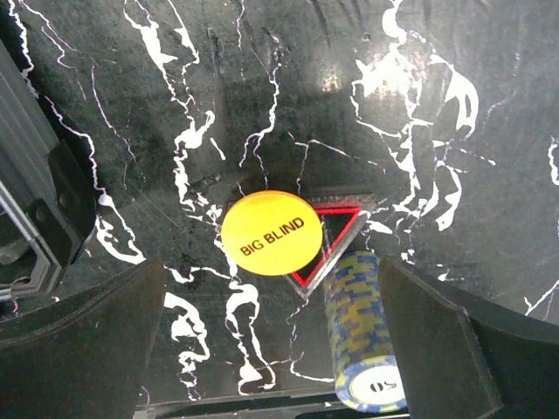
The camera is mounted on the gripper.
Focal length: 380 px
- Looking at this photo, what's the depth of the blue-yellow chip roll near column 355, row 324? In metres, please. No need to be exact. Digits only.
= 0.17
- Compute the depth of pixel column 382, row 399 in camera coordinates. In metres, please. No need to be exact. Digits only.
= 0.16
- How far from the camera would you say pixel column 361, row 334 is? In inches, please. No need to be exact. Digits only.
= 6
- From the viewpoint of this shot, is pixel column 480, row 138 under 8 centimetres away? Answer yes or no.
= No.
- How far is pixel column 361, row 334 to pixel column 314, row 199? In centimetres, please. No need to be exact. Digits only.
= 7
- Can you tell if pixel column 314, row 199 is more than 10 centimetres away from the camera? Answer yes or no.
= Yes.
